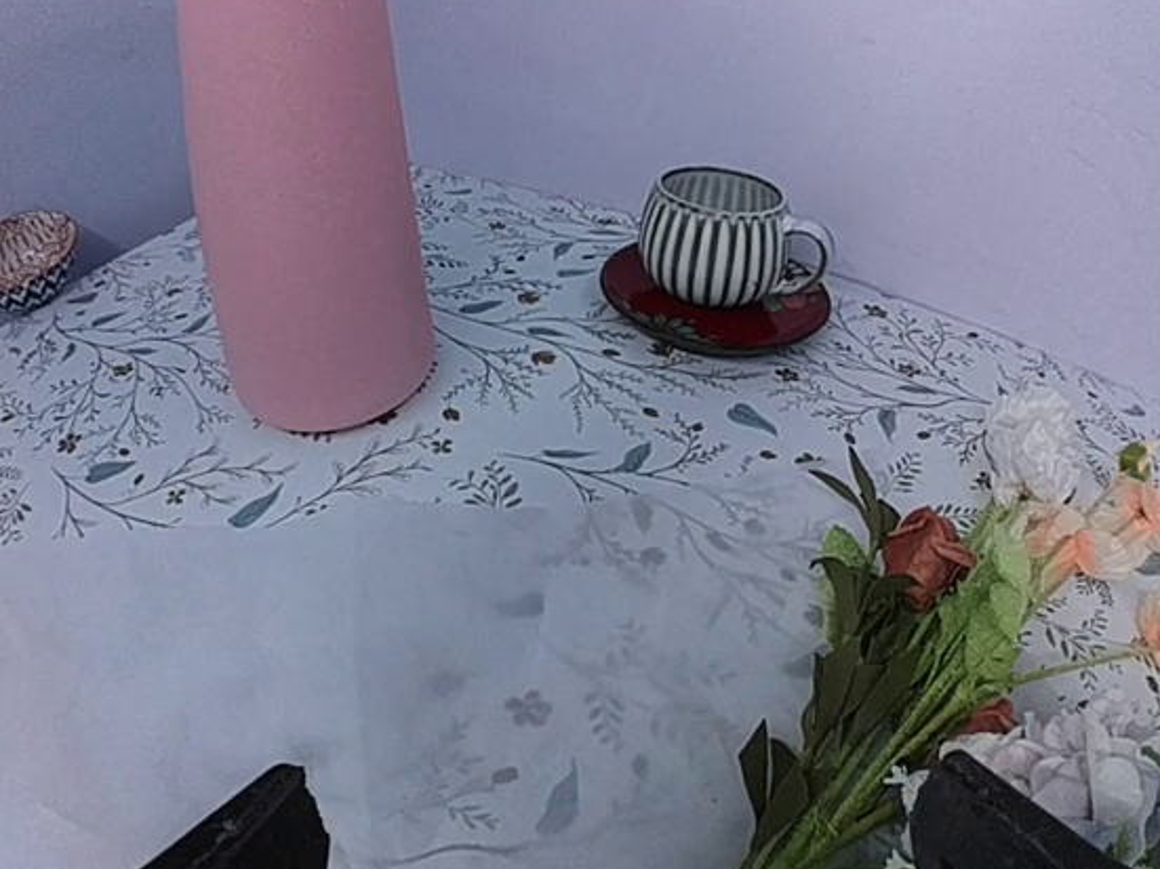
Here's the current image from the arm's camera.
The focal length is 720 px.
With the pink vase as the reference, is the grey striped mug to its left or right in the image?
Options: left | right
right
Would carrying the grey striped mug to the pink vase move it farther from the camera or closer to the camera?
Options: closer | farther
closer
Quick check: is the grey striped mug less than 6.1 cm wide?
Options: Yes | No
No
